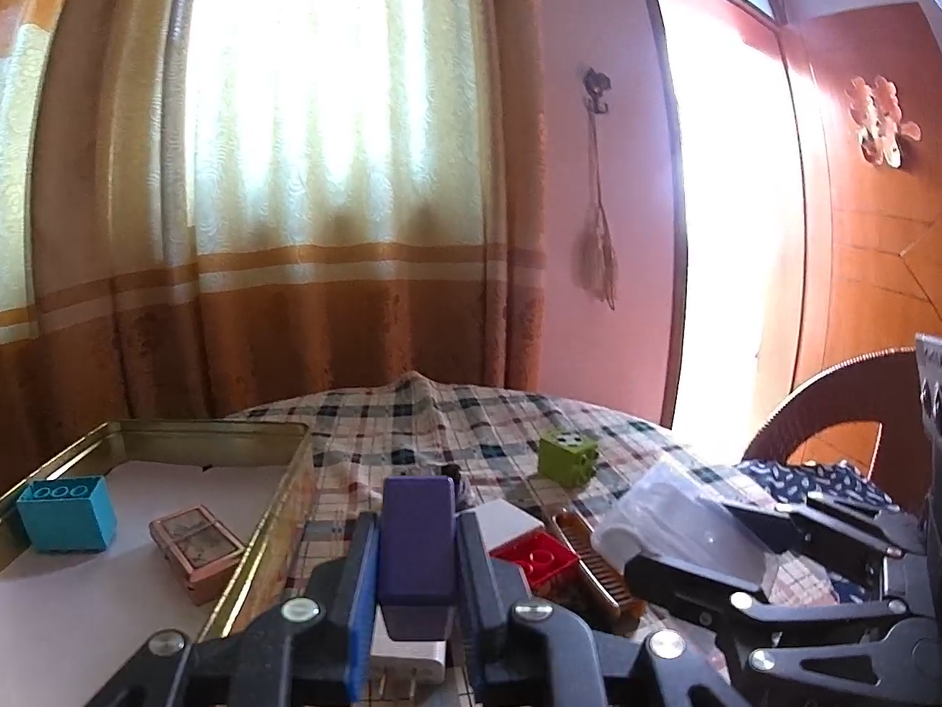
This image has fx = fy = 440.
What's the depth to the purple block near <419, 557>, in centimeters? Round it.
10cm from the camera.
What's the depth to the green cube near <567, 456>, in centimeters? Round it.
33cm from the camera.
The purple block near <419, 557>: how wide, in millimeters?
18mm wide.
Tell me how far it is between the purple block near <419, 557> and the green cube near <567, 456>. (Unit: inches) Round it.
Around 10in.
